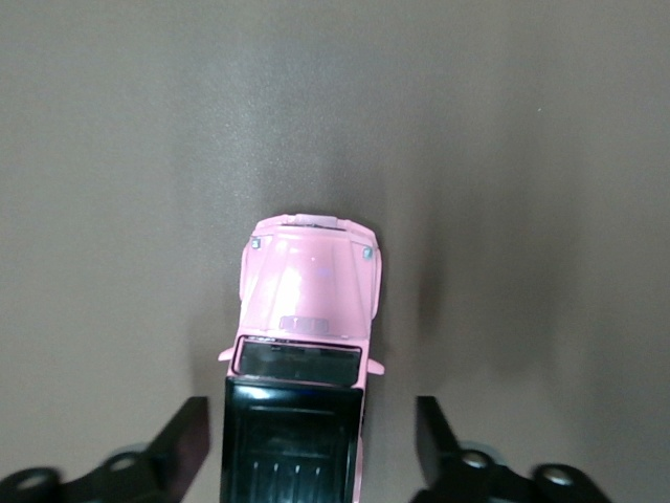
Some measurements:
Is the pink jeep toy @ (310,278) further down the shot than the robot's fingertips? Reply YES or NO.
NO
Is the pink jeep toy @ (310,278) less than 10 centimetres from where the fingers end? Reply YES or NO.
YES
